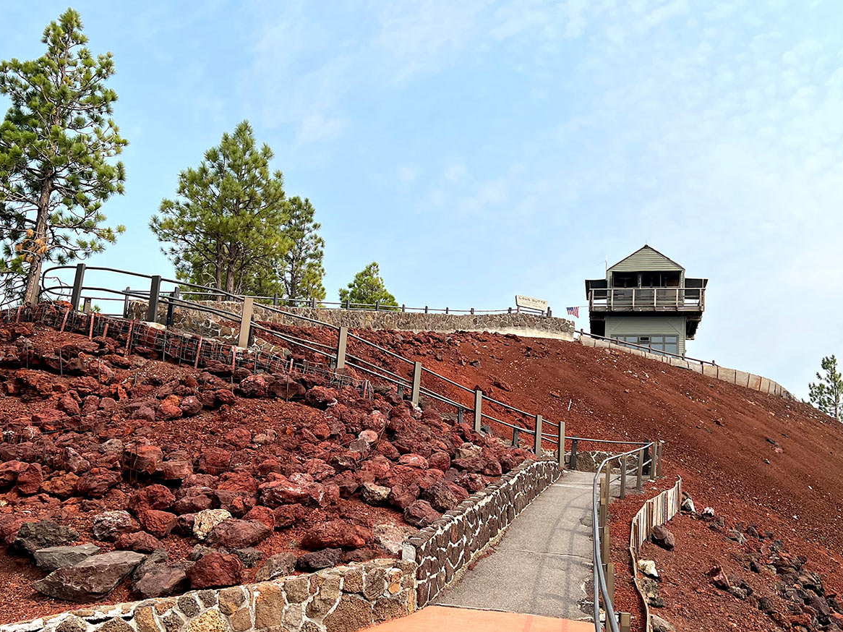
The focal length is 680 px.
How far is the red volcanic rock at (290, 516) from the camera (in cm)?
671.1
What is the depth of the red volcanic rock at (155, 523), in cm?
625.0
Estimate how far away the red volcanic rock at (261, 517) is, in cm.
652.0
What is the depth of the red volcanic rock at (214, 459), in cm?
757.4
